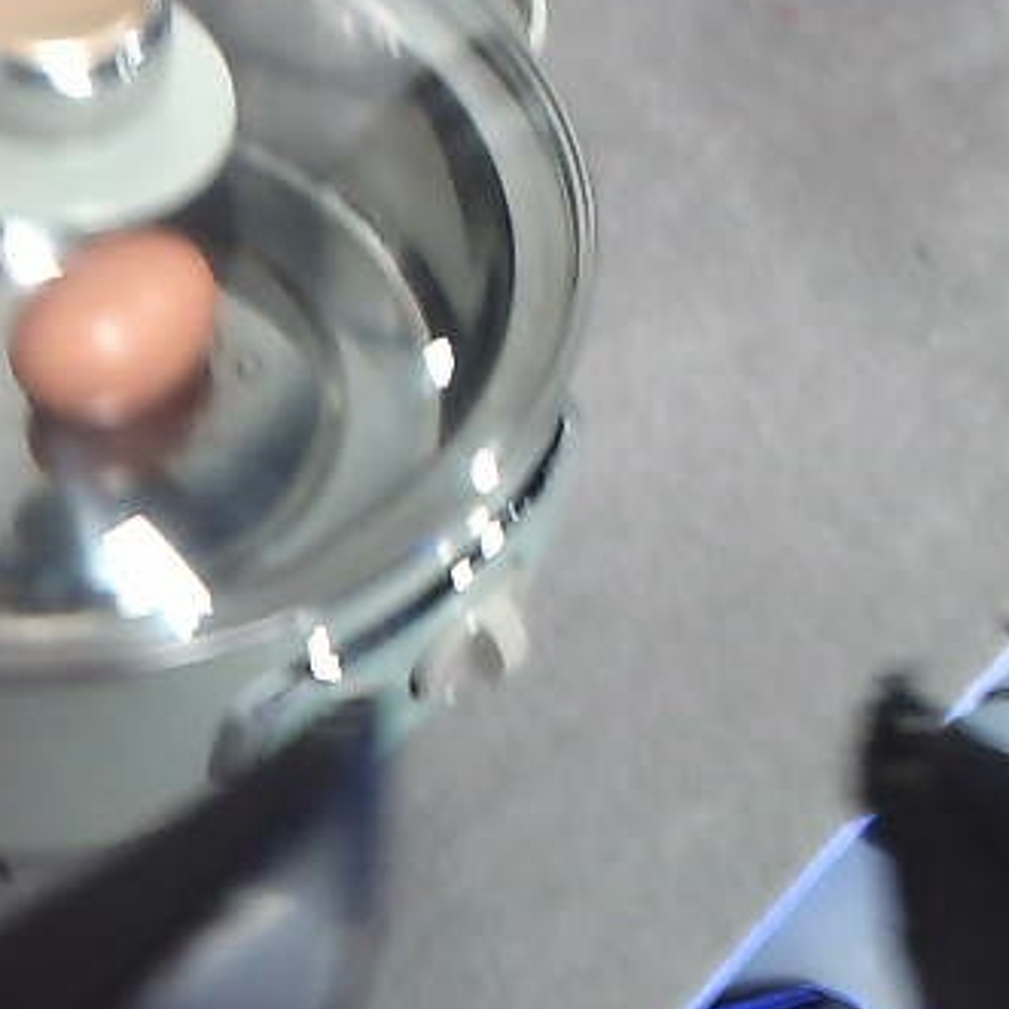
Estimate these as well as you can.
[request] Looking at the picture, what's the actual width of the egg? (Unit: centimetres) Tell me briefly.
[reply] Measured across, the egg comes to 4.2 centimeters.
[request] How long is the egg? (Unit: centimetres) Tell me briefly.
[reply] Lengthwise, the egg comes in at around 6.0 centimeters.
